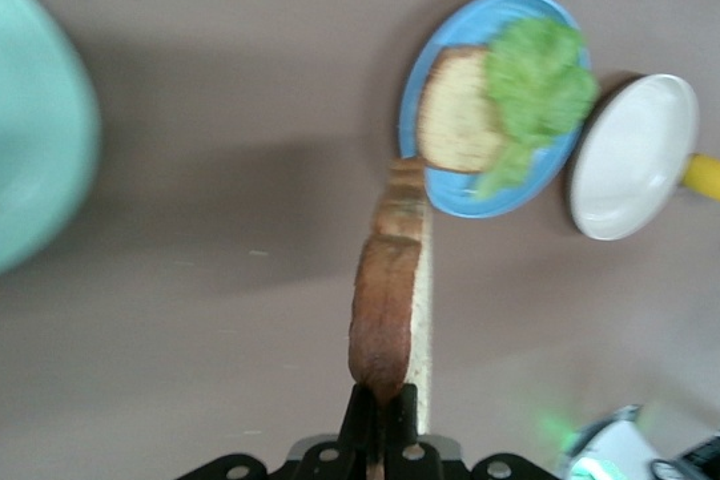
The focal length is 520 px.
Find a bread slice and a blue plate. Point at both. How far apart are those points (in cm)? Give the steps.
Bread slice: pixel (459, 133), depth ≈ 42.9 cm
Blue plate: pixel (481, 19), depth ≈ 41.1 cm
Difference in the image plane ≈ 9.0 cm
Depth difference = 42.9 - 41.1 = 1.8 cm
Distance = sqrt(difference in the image plane^2 + depth difference^2) = sqrt(9.0^2 + 1.8^2) = 9.2 cm
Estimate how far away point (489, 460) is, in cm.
11.3
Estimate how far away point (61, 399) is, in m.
0.373
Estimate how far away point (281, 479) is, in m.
0.117
